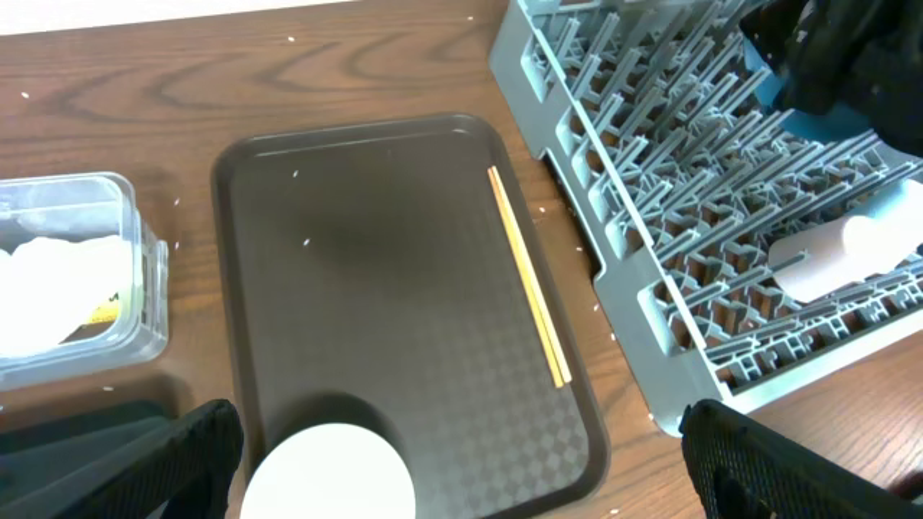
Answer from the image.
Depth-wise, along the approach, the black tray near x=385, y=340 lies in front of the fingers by 28.3 centimeters.
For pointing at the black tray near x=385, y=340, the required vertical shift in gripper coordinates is down.
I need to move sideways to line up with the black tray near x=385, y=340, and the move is 7.3 centimeters left.
